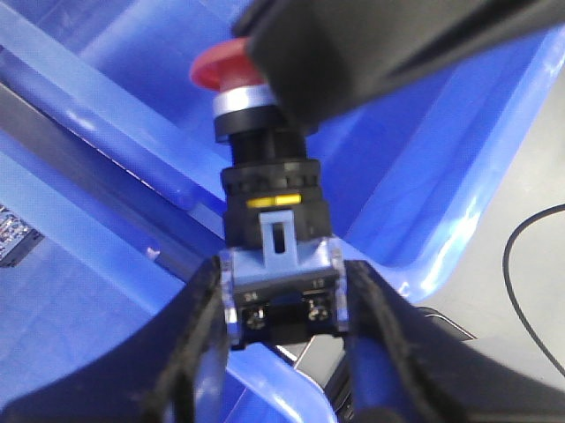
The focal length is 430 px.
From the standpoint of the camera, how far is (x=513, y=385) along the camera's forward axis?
0.067m

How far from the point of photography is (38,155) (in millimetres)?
199

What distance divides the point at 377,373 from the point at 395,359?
15 mm

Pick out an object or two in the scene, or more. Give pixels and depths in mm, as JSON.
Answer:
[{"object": "red button", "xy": [220, 66], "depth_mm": 116}]

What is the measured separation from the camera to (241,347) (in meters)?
0.121

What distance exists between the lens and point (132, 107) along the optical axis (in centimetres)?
18.2

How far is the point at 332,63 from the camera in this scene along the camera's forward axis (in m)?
0.091

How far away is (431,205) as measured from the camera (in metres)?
0.216

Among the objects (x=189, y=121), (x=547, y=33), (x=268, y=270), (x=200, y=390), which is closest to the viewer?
(x=200, y=390)

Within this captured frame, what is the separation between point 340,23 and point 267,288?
0.067 meters

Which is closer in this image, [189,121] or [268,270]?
[268,270]

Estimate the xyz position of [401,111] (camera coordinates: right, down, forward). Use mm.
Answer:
(105, -73, 387)

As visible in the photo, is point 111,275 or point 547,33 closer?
point 111,275

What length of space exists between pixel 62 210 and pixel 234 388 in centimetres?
20.4

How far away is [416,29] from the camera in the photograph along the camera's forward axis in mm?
83

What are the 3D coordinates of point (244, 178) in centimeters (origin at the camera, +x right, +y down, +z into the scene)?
(-1.1, -0.4, 11.8)

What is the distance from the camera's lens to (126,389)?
0.214 ft

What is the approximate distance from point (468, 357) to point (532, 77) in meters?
0.188
